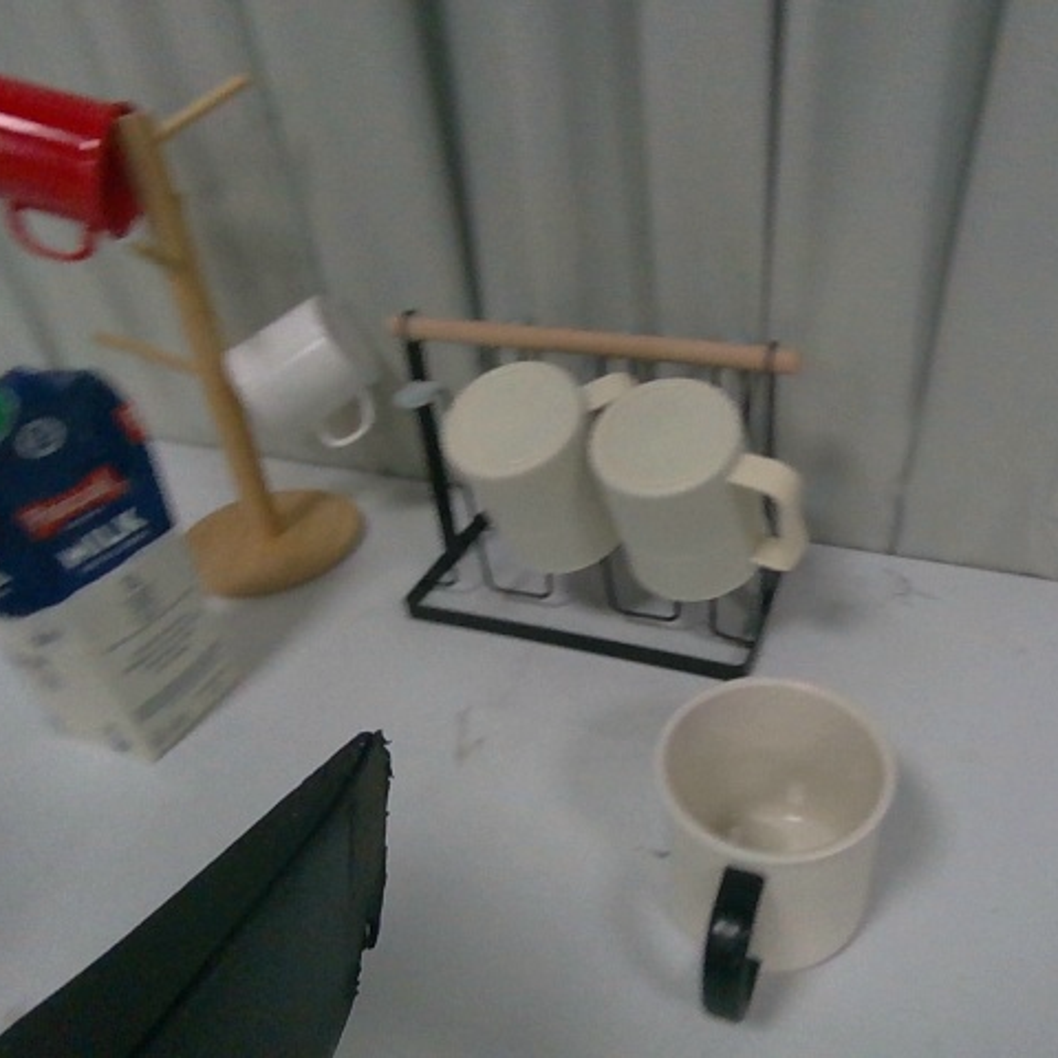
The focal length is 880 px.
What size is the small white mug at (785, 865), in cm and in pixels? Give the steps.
True span ≈ 11.8 cm
Endpoints: (766, 679), (797, 968)
Span in the image = √((797 − 766)² + (968 − 679)²) = 291 px
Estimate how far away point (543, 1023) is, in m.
0.352
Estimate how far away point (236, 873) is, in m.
0.075
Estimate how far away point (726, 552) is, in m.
0.450
